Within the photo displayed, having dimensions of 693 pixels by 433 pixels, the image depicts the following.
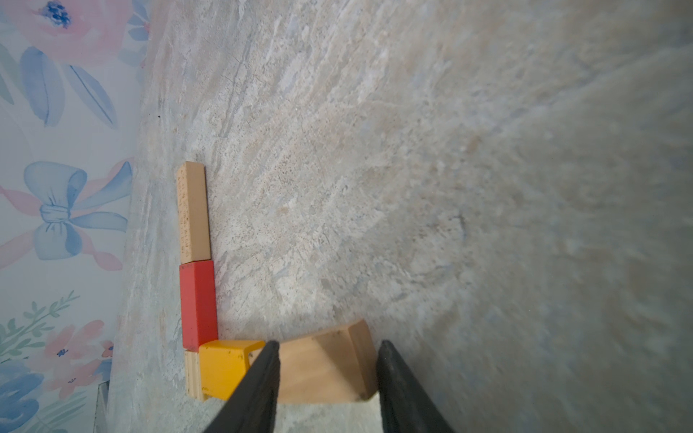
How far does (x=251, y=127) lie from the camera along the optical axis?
6.43 inches

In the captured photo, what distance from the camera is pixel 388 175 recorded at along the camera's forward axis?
0.099 m

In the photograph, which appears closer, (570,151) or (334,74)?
(570,151)

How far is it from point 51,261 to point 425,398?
549mm

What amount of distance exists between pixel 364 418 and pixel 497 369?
58 mm

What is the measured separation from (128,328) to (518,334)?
46.1 cm

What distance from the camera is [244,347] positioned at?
0.456 ft

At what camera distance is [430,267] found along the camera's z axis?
0.088 metres

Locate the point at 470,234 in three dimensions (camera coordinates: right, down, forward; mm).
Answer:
(46, 6, 80)

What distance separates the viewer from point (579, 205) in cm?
6.4

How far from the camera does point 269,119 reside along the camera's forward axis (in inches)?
5.95

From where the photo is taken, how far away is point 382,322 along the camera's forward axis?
99mm

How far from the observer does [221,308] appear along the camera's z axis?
181 millimetres

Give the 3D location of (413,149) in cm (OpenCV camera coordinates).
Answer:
(3.2, -2.4, 9.3)

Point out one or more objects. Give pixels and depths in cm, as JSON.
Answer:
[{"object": "yellow block", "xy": [222, 368], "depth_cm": 14.8}, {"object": "plain wooden block", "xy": [322, 370], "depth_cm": 9.9}]

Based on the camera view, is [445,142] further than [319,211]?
No

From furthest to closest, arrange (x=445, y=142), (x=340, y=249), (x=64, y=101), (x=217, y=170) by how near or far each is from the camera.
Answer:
(x=64, y=101), (x=217, y=170), (x=340, y=249), (x=445, y=142)

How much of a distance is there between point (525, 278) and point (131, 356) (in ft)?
1.498
